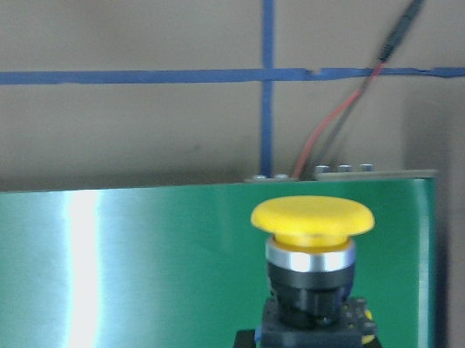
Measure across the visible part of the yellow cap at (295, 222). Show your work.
True size ≈ 4.4 cm
Opposite edges: (252, 222), (374, 222)
Size in the image = 374 − 252 = 122 px
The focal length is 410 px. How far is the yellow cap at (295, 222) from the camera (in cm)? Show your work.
Depth = focal length × true size / size in the image = 410 × 4.4 / 122 = 14.8 cm
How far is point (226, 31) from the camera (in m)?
0.345
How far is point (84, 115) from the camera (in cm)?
34.7
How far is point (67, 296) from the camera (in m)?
0.284
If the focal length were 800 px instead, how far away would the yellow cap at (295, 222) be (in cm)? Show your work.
Depth = focal length × true size / size in the image = 800 × 4.4 / 122 = 28.9 cm
